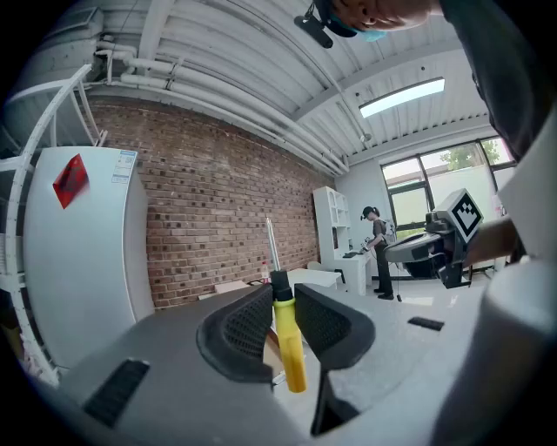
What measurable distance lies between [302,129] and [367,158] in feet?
6.406

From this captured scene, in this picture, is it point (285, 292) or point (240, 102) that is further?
point (240, 102)

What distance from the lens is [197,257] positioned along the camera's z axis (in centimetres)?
94.1

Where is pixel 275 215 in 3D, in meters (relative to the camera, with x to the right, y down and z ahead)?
(-0.039, -0.055, 1.591)

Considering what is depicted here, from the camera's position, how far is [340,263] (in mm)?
1757

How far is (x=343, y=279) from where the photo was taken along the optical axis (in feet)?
5.582

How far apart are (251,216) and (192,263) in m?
0.719

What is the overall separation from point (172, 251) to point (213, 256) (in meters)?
0.334

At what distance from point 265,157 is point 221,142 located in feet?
1.974

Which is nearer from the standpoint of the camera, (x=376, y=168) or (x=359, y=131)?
(x=359, y=131)

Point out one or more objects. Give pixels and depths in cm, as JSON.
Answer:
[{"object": "standing person", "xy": [380, 248], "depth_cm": 179.4}, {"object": "screwdriver", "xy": [289, 340], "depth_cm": 9.0}]

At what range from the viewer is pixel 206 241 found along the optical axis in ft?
3.327

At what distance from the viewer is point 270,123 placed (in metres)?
1.361

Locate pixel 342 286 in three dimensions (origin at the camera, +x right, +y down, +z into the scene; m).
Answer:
(0.849, 0.881, 1.532)

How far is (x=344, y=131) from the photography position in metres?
1.996

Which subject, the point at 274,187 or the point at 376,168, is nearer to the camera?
the point at 274,187

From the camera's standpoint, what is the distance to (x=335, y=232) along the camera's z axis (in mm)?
2439

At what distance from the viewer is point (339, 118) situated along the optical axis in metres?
1.701
